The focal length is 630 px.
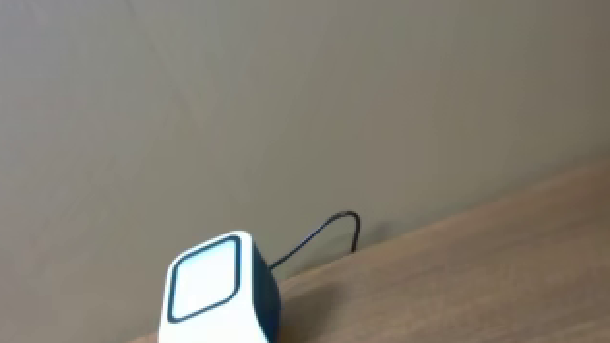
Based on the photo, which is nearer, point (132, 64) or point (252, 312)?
point (252, 312)

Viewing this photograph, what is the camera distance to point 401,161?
633 mm

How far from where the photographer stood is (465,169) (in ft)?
2.054

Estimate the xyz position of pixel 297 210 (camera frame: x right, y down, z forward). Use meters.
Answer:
(-0.006, 0.042, 0.665)

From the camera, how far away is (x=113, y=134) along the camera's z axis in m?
0.663

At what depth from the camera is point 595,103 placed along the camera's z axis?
1.924ft

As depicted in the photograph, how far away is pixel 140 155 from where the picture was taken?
667mm

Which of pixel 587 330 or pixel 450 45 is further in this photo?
pixel 450 45

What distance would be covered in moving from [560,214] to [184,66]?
0.374 meters

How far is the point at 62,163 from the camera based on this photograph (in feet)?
2.230

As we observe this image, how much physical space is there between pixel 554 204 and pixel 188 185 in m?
0.365

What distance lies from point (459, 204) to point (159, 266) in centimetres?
33.3

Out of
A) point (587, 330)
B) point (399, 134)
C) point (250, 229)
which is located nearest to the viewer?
point (587, 330)

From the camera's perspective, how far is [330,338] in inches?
20.19

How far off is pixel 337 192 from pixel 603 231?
27.7 centimetres

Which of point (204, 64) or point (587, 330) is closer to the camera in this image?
point (587, 330)

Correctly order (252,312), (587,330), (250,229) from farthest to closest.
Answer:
(250,229) > (252,312) > (587,330)

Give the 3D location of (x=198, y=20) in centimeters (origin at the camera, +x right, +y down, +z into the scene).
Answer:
(-9.5, -13.7, 61.4)

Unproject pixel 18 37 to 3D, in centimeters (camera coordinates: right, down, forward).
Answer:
(-26.5, -12.2, 64.3)

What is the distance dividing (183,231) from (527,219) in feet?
1.185

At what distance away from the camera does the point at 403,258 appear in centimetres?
57.9

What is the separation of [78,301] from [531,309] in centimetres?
52.3

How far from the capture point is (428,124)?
2.022 feet
